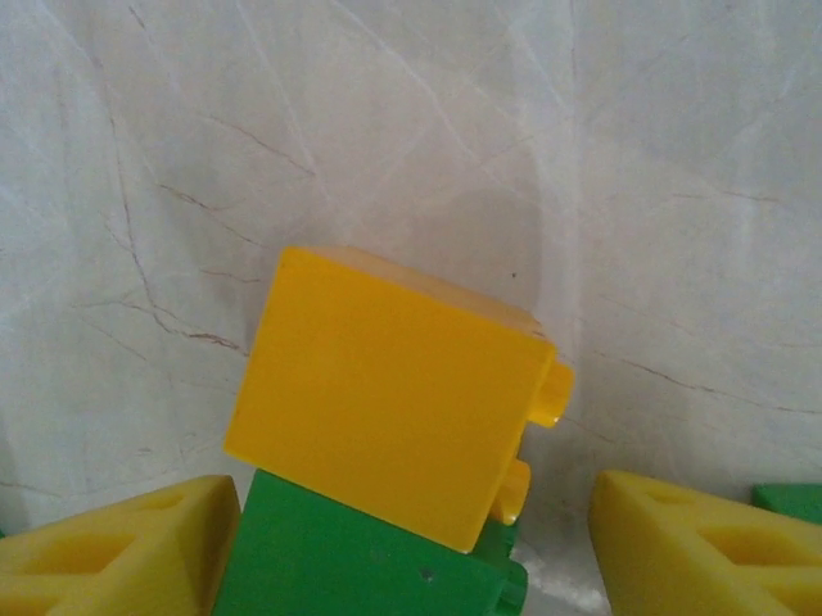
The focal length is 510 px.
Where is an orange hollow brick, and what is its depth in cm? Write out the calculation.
Location: (394, 385)
Edges: (257, 337), (519, 442)
Size in the image = √((519 − 257)² + (442 − 337)²) = 282 px
Actual size ≈ 3.8 cm
Distance = focal length × actual size / size in the image = 510 × 3.8 / 282 = 6.9 cm
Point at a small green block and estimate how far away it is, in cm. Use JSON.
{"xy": [310, 555], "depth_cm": 7.1}
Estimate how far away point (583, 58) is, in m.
0.087
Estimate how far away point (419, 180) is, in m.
0.094
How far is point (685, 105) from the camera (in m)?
0.086
